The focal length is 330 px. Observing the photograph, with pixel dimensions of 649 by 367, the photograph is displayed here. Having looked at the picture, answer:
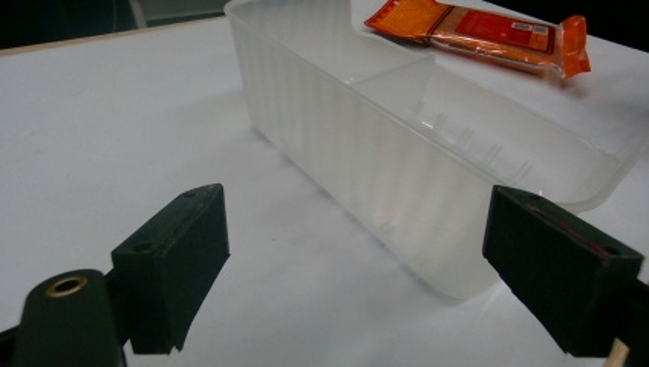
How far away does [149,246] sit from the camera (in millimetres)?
64

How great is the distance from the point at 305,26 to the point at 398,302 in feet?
0.733

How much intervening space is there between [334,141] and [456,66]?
277 mm

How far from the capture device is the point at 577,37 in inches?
15.41

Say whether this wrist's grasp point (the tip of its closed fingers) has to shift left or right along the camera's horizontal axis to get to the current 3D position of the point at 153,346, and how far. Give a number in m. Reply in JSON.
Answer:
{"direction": "left", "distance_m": 0.045}

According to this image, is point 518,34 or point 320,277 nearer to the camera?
point 320,277

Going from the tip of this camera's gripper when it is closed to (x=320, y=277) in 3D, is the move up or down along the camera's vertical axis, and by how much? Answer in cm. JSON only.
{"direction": "down", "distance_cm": 4.6}

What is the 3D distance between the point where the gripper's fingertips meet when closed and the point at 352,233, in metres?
0.101

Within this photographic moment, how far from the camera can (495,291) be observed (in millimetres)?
190

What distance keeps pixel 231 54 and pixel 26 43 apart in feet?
5.021

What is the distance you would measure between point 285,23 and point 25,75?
10.20 inches

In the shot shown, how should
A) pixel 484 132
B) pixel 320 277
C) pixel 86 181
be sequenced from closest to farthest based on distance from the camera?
pixel 320 277 → pixel 86 181 → pixel 484 132

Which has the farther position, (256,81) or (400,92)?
(400,92)

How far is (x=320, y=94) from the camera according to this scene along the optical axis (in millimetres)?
176

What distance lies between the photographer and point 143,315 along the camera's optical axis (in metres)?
0.065

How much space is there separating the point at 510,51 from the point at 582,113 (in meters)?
0.107

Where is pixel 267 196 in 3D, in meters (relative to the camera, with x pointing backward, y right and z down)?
(-0.229, -0.040, 0.009)

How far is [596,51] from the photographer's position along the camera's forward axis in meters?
0.458

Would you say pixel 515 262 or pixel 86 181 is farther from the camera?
pixel 86 181

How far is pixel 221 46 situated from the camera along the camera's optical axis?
15.20 inches

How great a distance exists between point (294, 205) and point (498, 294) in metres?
0.134

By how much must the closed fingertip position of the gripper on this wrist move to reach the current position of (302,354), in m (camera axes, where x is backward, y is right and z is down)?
(-0.046, -0.020, 0.075)

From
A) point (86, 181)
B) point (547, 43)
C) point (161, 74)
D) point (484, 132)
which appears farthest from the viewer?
point (547, 43)

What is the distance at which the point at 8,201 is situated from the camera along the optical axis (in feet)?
0.693

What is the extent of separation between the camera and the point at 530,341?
0.171 m

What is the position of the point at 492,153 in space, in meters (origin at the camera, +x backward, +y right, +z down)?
(-0.258, 0.130, -0.024)

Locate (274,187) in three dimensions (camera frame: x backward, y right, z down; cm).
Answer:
(-23.5, -3.5, 0.2)
